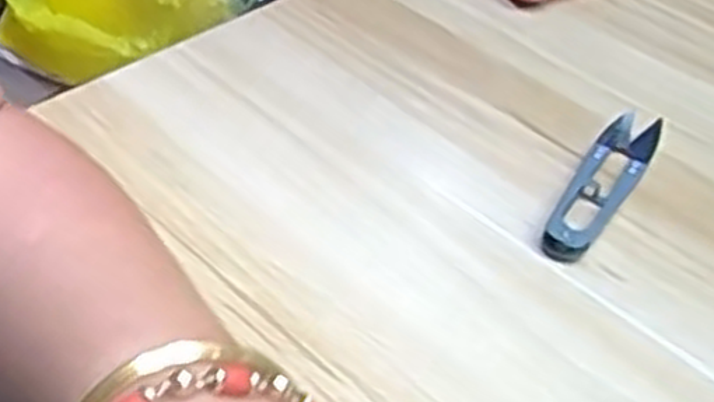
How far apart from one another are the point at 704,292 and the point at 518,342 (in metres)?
0.078

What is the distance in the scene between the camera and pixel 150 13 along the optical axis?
2.240 ft

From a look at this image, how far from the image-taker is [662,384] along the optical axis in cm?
35.6

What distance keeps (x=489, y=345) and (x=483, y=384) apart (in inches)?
0.71

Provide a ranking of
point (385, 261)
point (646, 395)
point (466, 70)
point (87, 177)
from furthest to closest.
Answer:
point (466, 70)
point (385, 261)
point (646, 395)
point (87, 177)

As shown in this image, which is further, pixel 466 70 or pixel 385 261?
pixel 466 70

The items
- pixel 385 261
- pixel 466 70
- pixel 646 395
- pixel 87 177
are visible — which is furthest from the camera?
pixel 466 70

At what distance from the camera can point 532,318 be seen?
1.234ft

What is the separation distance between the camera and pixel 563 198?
420mm

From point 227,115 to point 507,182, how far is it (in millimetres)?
124

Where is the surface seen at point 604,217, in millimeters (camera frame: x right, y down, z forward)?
(97, 7, 414)

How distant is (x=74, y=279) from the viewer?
24.4cm

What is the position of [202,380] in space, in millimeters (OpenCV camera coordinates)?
(-32, 37, 214)

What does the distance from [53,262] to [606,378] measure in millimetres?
196

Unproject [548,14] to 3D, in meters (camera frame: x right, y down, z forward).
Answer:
(0.095, -0.093, 0.521)

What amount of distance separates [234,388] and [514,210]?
0.219 metres

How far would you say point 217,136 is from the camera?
443 millimetres

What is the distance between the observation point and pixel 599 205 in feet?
1.369

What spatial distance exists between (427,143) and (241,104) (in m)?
0.084

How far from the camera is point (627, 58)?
0.500m

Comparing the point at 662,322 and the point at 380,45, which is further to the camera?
the point at 380,45

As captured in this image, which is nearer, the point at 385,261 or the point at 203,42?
the point at 385,261

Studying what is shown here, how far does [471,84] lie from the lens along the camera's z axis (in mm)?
477
